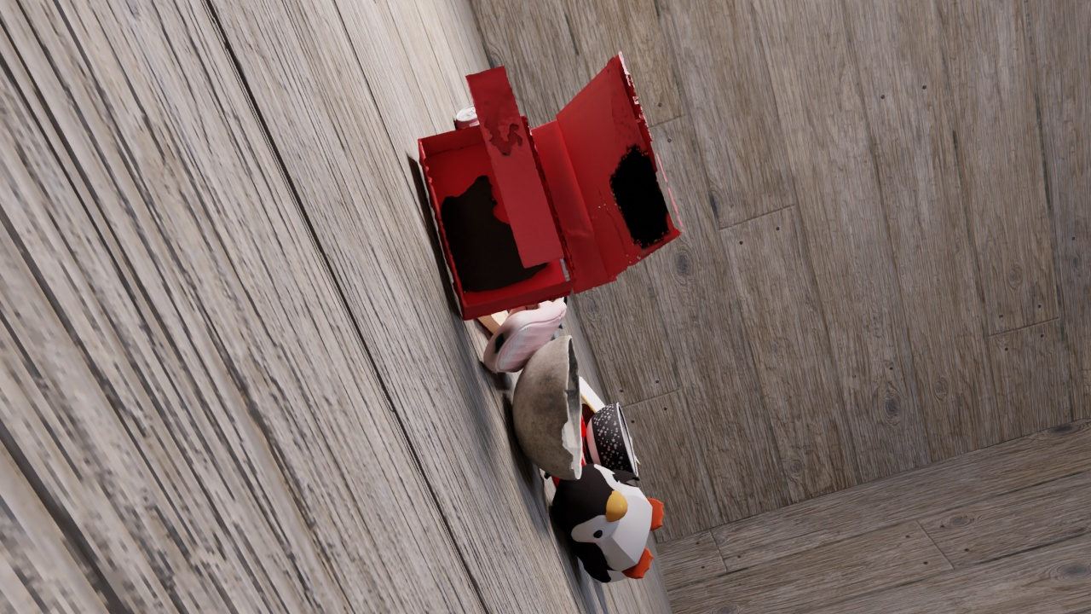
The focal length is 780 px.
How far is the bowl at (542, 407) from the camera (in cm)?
97.2
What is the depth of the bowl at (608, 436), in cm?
121.9
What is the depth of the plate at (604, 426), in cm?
140.5
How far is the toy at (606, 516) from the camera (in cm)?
108.7
